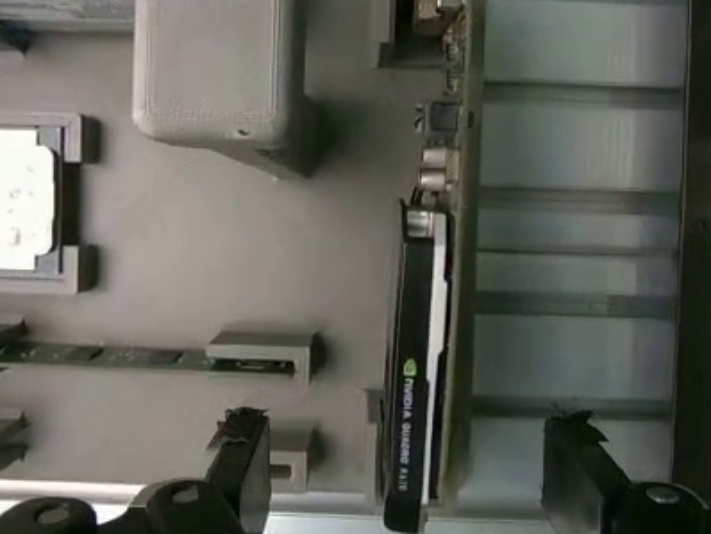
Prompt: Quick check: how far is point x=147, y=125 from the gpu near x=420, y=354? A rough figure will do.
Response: 97 mm

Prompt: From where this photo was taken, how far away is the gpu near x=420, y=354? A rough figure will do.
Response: 188 mm

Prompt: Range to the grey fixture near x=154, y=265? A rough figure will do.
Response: 263 mm

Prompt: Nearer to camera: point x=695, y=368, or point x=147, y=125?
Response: Point x=147, y=125

